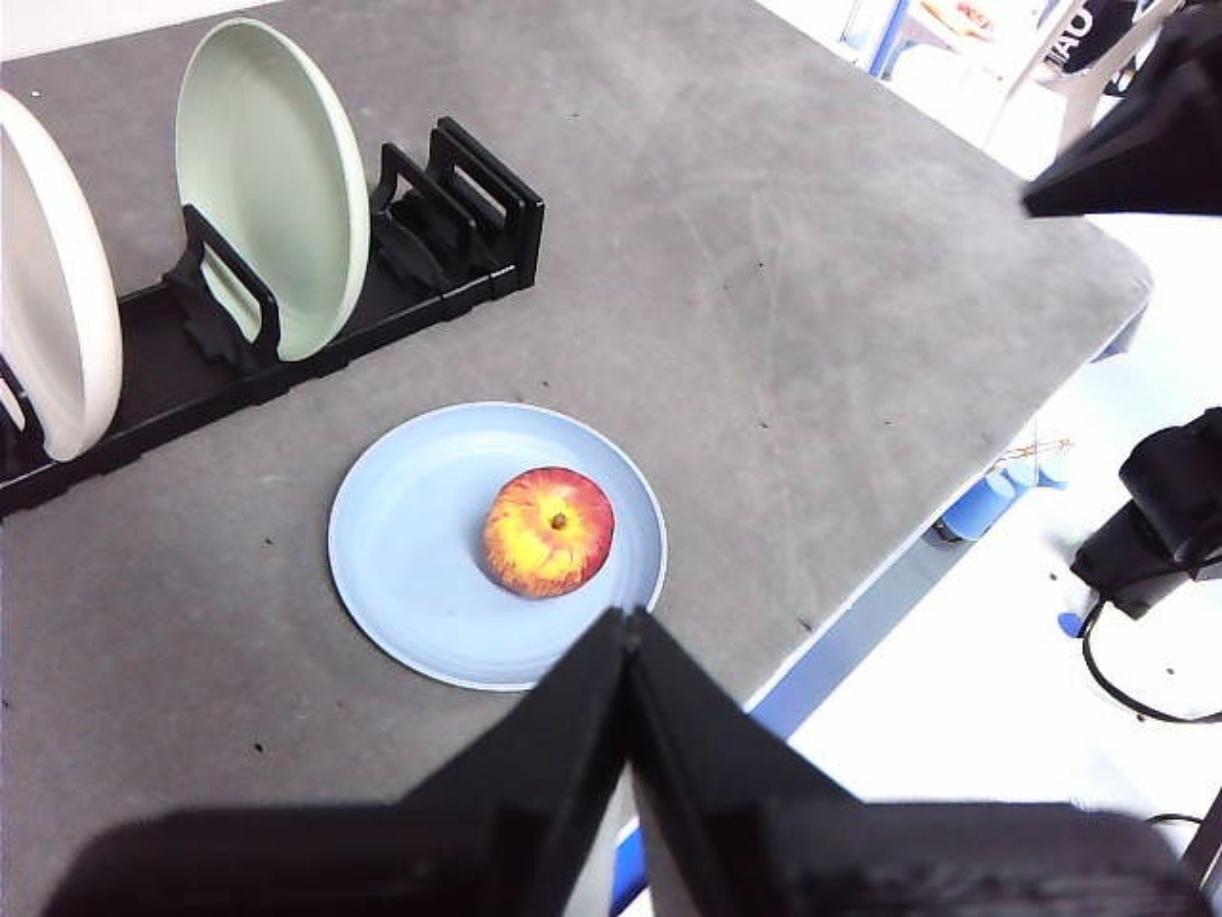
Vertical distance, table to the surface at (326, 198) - 4.6 in
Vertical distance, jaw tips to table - 14.0 in
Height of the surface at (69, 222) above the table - 6.7 in
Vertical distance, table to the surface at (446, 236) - 0.9 in
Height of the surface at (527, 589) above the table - 0.8 in
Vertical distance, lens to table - 18.6 in
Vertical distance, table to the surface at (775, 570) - 0.0 in
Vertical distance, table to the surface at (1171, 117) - 13.6 in
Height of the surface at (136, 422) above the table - 0.8 in
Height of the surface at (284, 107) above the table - 5.5 in
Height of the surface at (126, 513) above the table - 0.0 in
